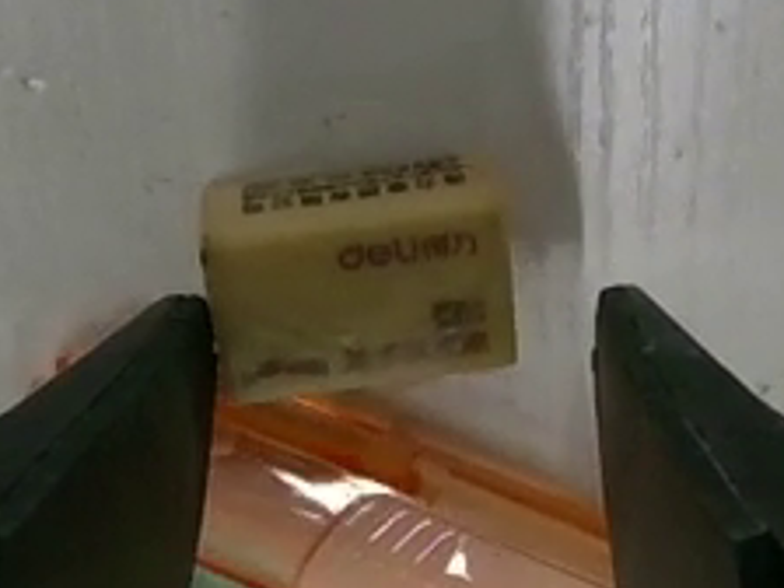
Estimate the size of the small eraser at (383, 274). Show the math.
Physical span: about 3.2 cm
Edge pixels: (211, 294), (510, 261)
Apparent span = sqrt((510 - 211)^2 + (294 - 261)^2) = 301 px
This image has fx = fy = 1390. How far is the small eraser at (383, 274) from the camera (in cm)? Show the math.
Depth = focal length * physical span / apparent span = 1390 * 3.2 / 301 = 14.8 cm
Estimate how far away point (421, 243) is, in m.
0.146
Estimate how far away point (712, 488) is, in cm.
9.1
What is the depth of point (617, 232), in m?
0.161
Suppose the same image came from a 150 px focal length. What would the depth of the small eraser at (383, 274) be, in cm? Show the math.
Depth = focal length * physical span / apparent span = 150 * 3.2 / 301 = 1.6 cm
